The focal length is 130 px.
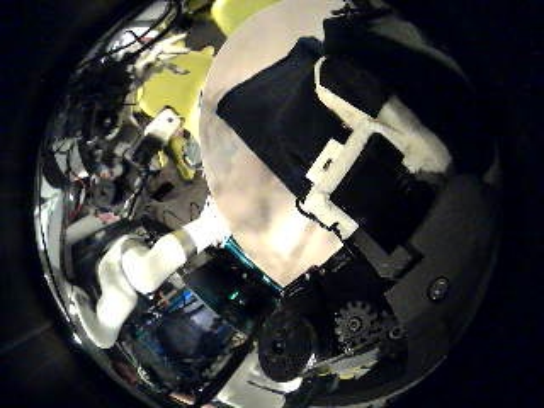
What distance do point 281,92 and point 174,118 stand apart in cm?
16.4

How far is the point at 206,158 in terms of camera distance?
29.2 centimetres

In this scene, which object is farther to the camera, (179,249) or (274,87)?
(179,249)

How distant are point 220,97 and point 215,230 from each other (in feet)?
1.21

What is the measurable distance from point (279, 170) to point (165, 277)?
0.37 metres

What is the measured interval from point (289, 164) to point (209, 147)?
20.0 cm

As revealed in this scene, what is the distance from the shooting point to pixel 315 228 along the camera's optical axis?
0.22 m

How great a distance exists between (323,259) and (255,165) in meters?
0.23

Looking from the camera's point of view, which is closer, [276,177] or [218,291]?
[276,177]

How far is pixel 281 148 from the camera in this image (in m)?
0.20

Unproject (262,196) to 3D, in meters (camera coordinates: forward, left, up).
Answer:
(0.252, 0.010, 0.008)

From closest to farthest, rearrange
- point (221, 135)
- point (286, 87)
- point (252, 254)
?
point (286, 87)
point (221, 135)
point (252, 254)

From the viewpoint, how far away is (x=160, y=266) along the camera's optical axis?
0.23 m

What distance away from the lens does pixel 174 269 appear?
0.26m

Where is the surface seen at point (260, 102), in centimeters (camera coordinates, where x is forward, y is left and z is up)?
(18.5, 1.2, 16.6)

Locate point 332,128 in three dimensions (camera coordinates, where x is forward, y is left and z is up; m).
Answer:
(0.157, -0.093, 0.104)

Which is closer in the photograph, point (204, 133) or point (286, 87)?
point (286, 87)

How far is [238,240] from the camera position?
1.070 feet

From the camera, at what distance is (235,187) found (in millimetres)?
276

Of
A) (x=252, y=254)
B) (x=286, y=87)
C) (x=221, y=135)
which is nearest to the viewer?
(x=286, y=87)

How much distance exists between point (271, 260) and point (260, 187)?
7.19 inches

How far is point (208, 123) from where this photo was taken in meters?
0.26

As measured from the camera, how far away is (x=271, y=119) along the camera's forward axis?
191 mm
